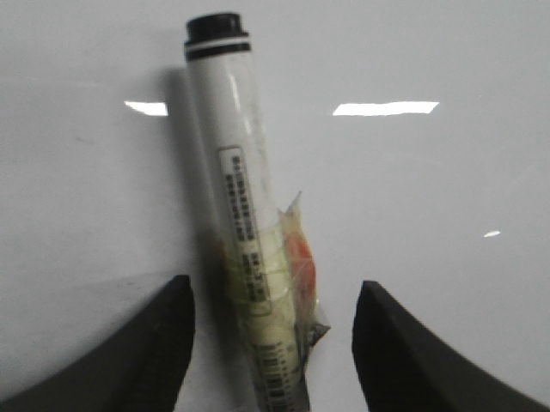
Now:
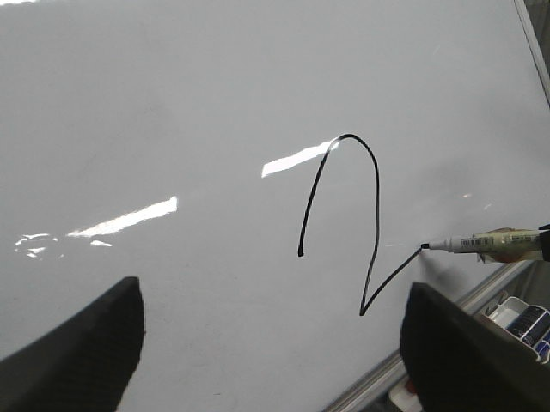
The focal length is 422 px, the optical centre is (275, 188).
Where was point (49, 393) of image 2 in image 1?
on the gripper
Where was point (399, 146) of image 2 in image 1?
out of view
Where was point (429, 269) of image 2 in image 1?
out of view
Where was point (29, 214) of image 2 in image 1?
out of view
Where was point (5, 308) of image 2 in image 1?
out of view
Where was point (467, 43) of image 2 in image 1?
out of view
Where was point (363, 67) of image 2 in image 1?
out of view
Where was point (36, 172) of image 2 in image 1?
out of view
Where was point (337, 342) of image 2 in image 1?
out of view
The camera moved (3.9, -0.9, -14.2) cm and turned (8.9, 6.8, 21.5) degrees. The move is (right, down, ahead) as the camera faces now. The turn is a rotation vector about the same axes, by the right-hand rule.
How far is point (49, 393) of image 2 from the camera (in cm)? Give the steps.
Match in image 1: it moves with the camera, so can't triangulate
Depth by eye ≈ 6.7 cm
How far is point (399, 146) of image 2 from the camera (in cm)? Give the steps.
Match in image 1: out of view, so can't triangulate
Depth by eye ≈ 38.9 cm
